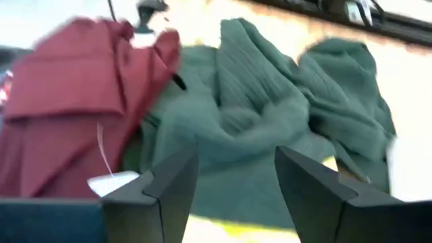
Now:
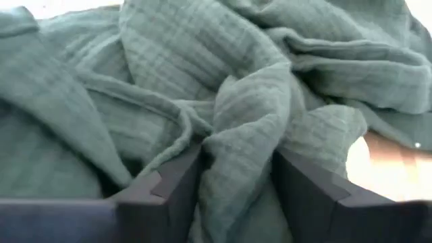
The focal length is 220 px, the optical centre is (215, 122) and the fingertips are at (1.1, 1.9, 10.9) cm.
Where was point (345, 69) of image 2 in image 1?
[334, 120]
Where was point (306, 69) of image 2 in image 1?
[313, 115]
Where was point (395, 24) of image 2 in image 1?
[368, 100]
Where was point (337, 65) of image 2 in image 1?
[331, 117]
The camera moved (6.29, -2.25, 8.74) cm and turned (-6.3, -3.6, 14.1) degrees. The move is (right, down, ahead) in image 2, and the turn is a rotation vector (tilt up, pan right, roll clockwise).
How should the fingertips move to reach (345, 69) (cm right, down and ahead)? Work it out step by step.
Same point in image 1: (334, 120)
Lens distortion: small
Corrected for the turn = (334, 120) rotated by (6.3, 3.6, -14.1) degrees = (347, 63)
Disparity in y = 63 - 69 = -6 px, too small to triangulate
Depth: about 14.6 cm
Right of the camera = (x - centre x) * depth / focal length = (345 - 215) * 14.6 / 220 = 8.6 cm
Down from the camera = (y - centre y) * depth / focal length = (69 - 122) * 14.6 / 220 = -3.5 cm
Offset = (right, down, depth) - fingertips = (8.6, -3.5, 14.6) - (1.1, 1.9, 10.9) = (7.5, -5.4, 3.7) cm
If I closed now, would that point be between the fingertips? no
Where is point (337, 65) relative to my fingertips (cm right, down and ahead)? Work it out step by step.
Same point in image 1: (331, 117)
Lens distortion: small
Corrected for the turn = (331, 117) rotated by (6.3, 3.6, -14.1) degrees = (343, 61)
Disparity in x = 343 - 337 = 6 px, too small to triangulate
Depth: about 14.4 cm
Right of the camera = (x - centre x) * depth / focal length = (337 - 215) * 14.4 / 220 = 8.0 cm
Down from the camera = (y - centre y) * depth / focal length = (65 - 122) * 14.4 / 220 = -3.7 cm
Offset = (right, down, depth) - fingertips = (8.0, -3.7, 14.4) - (1.1, 1.9, 10.9) = (6.9, -5.6, 3.5) cm
If I closed now, would that point be between the fingertips? no
